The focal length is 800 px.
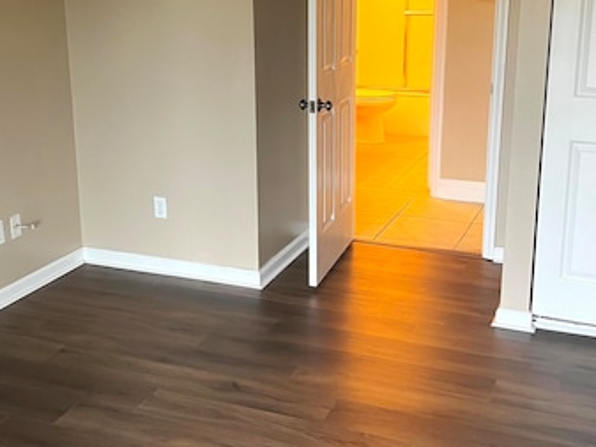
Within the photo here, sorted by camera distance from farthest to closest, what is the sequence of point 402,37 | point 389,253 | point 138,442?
1. point 402,37
2. point 389,253
3. point 138,442

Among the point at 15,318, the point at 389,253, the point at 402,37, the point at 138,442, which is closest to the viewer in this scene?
the point at 138,442

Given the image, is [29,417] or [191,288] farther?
[191,288]

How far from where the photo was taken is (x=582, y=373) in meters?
3.21

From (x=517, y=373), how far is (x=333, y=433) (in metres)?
0.84

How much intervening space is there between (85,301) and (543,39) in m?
2.37

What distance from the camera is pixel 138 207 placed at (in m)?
4.09

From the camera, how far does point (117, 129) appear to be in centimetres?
400

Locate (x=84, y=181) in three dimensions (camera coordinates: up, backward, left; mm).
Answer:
(224, -4171, 1122)

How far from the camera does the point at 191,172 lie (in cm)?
392

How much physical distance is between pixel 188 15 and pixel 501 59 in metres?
1.62

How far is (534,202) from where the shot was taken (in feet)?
11.1

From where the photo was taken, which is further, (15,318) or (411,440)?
(15,318)

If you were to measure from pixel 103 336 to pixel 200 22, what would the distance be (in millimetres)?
1485

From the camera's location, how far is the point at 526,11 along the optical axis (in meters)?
3.15

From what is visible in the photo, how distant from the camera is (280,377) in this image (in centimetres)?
318

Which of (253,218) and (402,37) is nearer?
(253,218)

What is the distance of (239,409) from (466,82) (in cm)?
309

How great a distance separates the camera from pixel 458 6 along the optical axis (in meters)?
5.12

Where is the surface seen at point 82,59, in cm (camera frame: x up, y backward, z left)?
(83, -395, 108)

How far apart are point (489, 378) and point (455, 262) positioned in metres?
1.24

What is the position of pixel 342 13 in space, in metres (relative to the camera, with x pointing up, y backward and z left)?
(1.04, -3.91, -0.22)

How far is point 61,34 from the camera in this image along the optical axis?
3885mm
